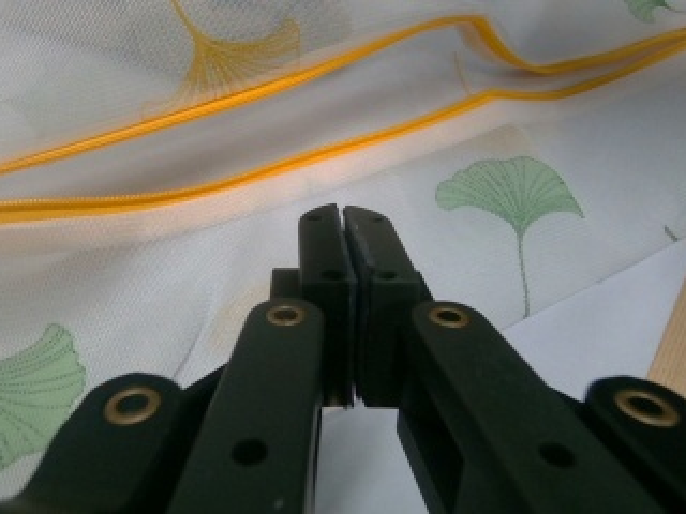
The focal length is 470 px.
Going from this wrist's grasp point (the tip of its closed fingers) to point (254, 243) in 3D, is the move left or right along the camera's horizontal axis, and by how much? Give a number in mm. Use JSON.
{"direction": "left", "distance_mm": 30}

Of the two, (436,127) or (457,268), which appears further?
(436,127)

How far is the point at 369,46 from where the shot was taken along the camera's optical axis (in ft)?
0.659

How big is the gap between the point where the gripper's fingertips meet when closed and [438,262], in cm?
5.3

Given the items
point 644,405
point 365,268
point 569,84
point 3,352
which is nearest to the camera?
point 644,405

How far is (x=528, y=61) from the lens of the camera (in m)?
0.224

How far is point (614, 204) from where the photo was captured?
187mm

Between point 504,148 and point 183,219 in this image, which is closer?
point 183,219

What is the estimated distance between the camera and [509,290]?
158mm

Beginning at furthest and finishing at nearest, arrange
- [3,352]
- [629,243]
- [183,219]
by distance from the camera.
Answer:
[629,243] → [183,219] → [3,352]

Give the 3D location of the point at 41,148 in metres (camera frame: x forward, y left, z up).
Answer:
(0.148, 0.101, 0.036)

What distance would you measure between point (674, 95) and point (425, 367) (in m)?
0.228

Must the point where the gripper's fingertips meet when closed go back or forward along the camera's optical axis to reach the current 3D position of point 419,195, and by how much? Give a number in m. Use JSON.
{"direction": "forward", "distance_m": 0.055}

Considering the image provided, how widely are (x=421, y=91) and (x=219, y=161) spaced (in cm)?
9.4

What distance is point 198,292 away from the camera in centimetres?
13.6

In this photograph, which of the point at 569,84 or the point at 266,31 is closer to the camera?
the point at 266,31

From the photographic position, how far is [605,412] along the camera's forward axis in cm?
5.8

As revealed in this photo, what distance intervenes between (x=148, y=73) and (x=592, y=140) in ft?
0.602

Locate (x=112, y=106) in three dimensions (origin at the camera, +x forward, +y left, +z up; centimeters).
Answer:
(16.1, 8.3, 5.5)

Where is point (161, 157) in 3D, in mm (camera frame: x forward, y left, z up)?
(156, 63, 34)

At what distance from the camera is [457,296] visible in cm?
15.2

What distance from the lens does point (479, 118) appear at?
0.197 meters

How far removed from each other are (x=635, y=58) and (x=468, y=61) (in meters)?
0.085

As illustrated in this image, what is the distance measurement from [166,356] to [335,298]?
0.223 ft

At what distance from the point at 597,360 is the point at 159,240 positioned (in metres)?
0.145

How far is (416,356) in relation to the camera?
0.233ft

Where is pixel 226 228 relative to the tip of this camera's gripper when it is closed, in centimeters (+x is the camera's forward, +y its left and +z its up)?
(3.6, 3.9, 1.1)
